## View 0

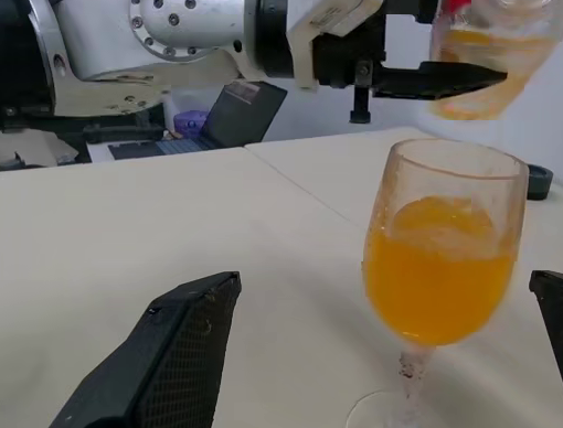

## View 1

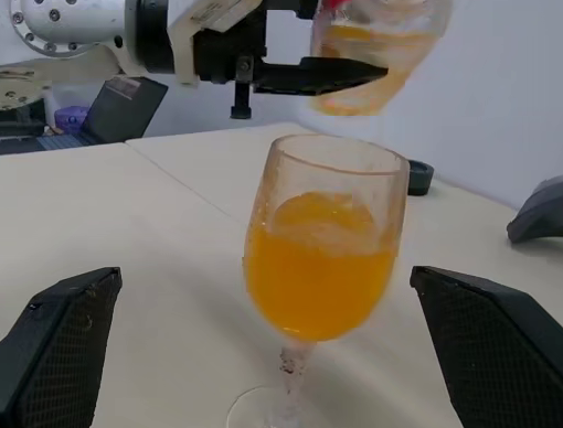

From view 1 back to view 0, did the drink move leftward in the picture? no
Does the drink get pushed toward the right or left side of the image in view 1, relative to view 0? left
